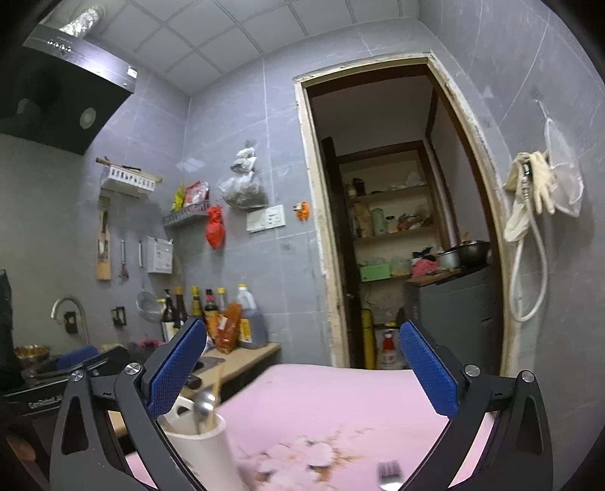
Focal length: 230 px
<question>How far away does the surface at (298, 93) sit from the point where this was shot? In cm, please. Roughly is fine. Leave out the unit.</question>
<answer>95</answer>
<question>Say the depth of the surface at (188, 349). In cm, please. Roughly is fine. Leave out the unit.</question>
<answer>9</answer>
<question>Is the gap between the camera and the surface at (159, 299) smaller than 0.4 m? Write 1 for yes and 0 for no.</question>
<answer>0</answer>
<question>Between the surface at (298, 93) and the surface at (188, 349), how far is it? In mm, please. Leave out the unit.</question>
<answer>1191</answer>
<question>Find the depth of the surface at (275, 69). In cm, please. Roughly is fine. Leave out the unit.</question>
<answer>100</answer>
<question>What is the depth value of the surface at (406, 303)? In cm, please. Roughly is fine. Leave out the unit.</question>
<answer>139</answer>
